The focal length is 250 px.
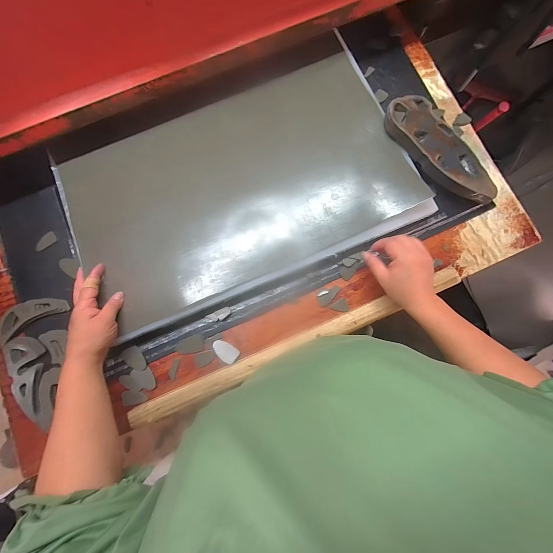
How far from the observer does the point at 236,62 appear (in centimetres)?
40.8

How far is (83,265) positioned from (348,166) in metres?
0.488

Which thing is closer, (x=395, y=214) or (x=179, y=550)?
(x=179, y=550)

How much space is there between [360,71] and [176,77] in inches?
13.51

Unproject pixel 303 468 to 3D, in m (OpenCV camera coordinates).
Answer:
(0.018, 0.130, 0.168)

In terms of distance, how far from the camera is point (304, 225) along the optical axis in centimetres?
41.8

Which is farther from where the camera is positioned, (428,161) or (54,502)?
(428,161)

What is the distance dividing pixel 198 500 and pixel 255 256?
0.998ft

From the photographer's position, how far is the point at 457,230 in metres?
0.467

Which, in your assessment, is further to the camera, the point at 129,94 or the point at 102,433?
the point at 129,94

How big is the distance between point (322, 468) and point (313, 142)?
505mm

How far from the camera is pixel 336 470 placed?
16.2 centimetres

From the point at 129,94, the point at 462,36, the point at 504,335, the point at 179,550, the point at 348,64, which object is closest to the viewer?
the point at 179,550

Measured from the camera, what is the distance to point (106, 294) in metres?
0.406

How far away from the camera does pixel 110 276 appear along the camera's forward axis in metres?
0.411

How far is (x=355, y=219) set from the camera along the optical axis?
16.52 inches

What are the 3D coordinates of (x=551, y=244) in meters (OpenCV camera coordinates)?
(1.260, -0.148, 1.131)

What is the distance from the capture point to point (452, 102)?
0.518 meters

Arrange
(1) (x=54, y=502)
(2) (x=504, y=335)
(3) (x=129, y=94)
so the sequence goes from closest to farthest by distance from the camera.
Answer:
(1) (x=54, y=502) < (3) (x=129, y=94) < (2) (x=504, y=335)

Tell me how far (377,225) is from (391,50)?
41.5 cm

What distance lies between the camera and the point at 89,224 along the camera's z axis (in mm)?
421

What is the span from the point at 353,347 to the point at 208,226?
0.300 m

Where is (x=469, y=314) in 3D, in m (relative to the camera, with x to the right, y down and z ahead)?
(0.872, 0.170, 1.114)
